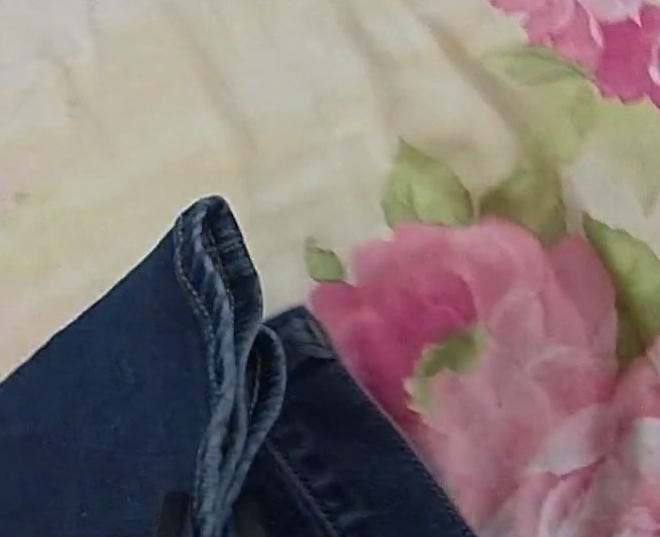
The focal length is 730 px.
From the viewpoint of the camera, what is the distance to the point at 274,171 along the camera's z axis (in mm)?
342

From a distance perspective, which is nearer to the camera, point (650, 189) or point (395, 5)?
point (650, 189)

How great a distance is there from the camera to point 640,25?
298mm

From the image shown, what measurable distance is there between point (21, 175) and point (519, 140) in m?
0.278

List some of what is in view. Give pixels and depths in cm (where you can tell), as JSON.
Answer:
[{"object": "pants", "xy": [20, 463]}, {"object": "bedspread", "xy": [318, 11], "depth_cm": 38.6}]

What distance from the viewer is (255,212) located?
33.4 cm

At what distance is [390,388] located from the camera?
11.23 inches

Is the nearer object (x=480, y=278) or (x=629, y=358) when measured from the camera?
(x=629, y=358)

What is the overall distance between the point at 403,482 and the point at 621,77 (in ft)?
0.597

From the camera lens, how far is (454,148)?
0.316 m

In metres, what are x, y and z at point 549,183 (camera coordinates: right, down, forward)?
(0.086, -0.034, 0.282)

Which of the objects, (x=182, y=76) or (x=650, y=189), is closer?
(x=650, y=189)

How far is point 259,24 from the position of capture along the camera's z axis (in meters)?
0.398

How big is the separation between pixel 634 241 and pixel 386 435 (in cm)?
11.2

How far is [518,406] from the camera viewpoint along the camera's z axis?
0.874ft

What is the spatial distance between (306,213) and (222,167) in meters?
0.055

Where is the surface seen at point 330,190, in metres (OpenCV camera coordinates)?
(0.001, -0.034, 0.327)

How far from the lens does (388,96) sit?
343mm
